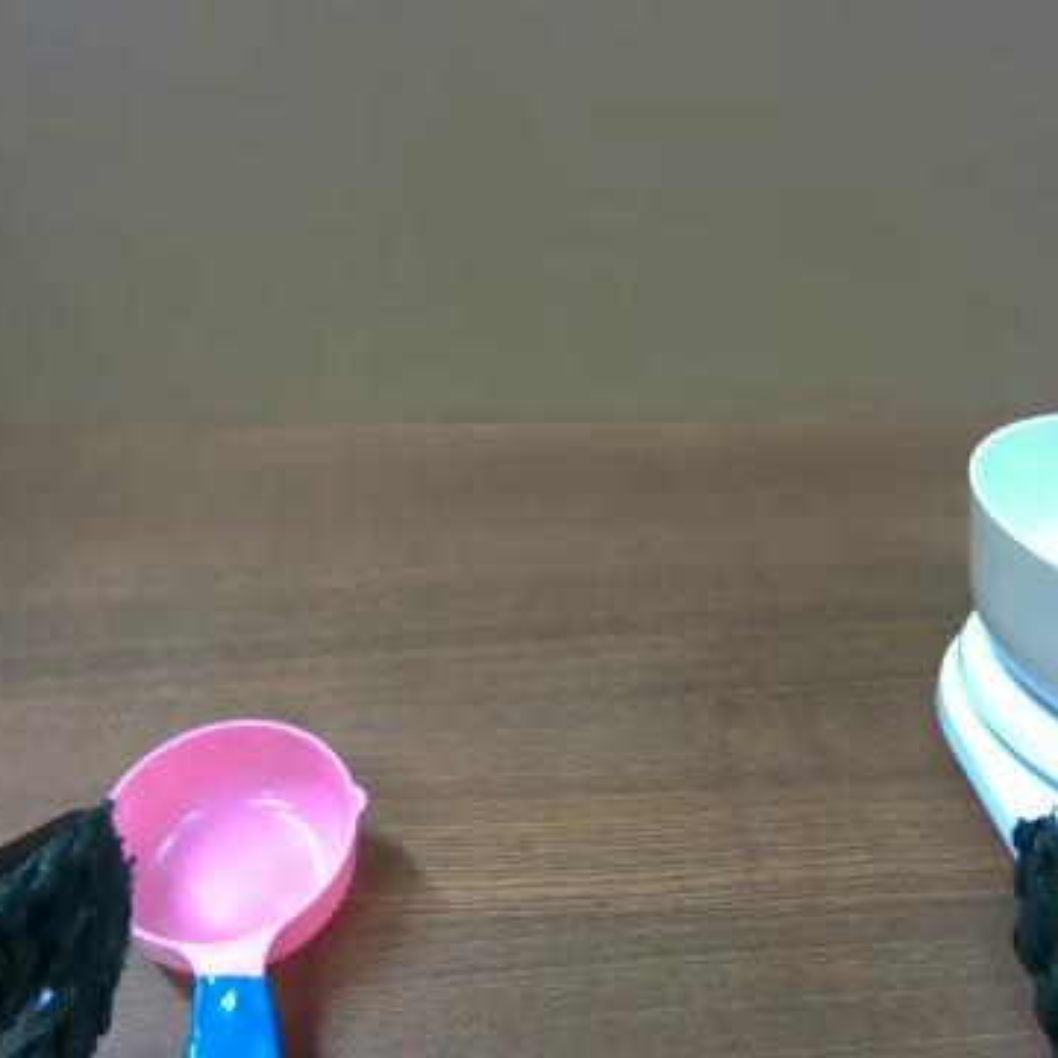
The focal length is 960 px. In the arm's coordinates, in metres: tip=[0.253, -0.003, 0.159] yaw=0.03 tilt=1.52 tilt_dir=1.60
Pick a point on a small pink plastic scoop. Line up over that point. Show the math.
Small pink plastic scoop: at (242, 797)
Spot straight below the gripper: below the image
Offset right in the image ≈ -0.109 m
Offset up in the image ≈ 0.157 m
Image right, in the arm's axes = (cos(yaw), sin(yaw)) = (cos(0.03), sin(0.03)) = (1.000, 0.030)
Image up, in the arm's axes = (-sin(yaw), cos(yaw)) = (-0.030, 1.000)
Move = offset right × image right + offset up × image up = -0.109 × (1.000, 0.030) + 0.157 × (-0.030, 1.000) = (-0.114, 0.154) m
Goal = tip + move = (0.253, -0.003) + (-0.114, 0.154) = (0.139, 0.151) m
Length of the move = √((-0.114)² + 0.154²) = 0.192 m
Lined up before the move (within 0.02 m)? 0.192 ≥ 0.02, so no
